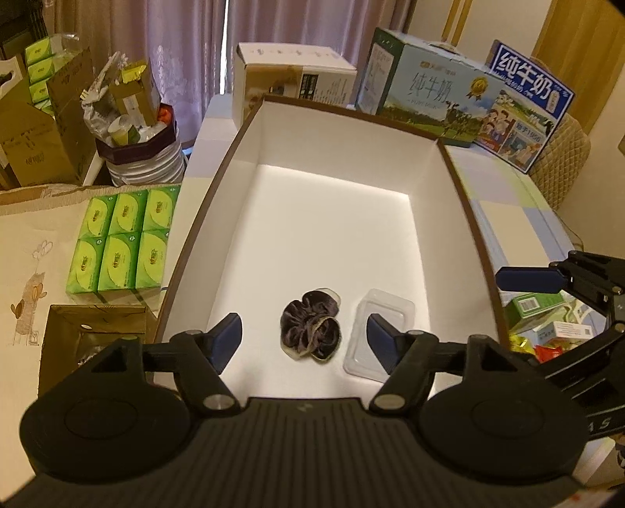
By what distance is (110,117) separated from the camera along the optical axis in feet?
2.25

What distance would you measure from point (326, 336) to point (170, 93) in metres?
1.44

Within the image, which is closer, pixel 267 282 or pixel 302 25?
pixel 267 282

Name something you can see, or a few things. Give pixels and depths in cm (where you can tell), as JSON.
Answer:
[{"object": "dark scrunchie", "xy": [311, 330], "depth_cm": 23.1}, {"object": "clear plastic case", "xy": [359, 345]}, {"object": "white box", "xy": [344, 129], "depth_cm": 34.5}]

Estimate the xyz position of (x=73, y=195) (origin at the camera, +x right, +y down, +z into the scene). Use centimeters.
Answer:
(-67.1, -14.9, 63.3)

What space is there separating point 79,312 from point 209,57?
3.924 feet

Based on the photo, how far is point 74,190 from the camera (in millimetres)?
644

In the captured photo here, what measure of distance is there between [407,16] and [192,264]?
4.644 feet

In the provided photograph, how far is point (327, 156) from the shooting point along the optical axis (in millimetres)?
381

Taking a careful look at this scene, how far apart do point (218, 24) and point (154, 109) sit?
0.55 metres

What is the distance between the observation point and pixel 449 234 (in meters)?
0.28

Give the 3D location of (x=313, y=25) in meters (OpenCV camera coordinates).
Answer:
(0.036, -1.006, 1.041)

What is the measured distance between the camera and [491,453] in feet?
0.12

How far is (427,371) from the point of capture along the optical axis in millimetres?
73

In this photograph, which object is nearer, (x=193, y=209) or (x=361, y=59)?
(x=193, y=209)

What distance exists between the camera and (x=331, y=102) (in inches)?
16.86

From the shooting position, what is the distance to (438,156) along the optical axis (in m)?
0.33
